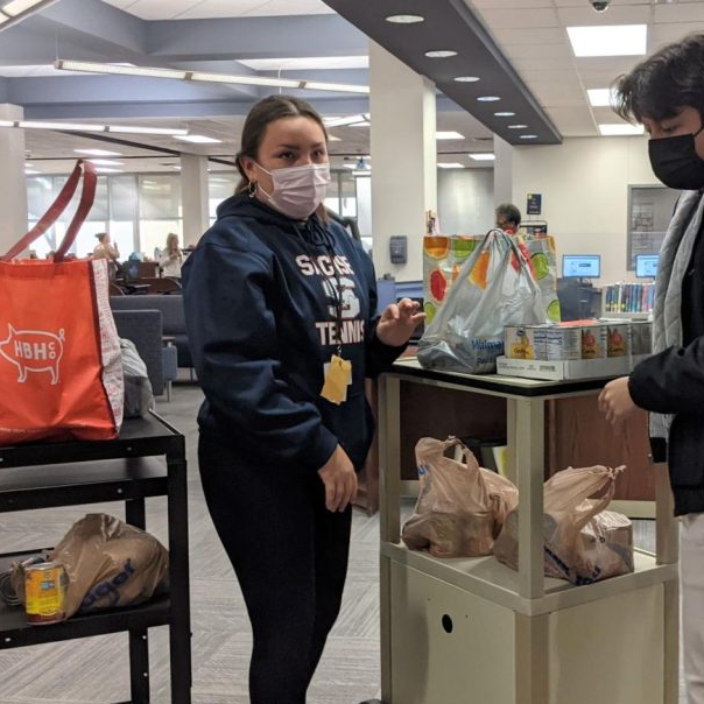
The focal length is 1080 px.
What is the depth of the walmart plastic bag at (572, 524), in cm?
191.4
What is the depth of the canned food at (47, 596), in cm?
177.2
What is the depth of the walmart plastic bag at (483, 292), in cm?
186.4
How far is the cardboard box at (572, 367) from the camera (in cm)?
177.1
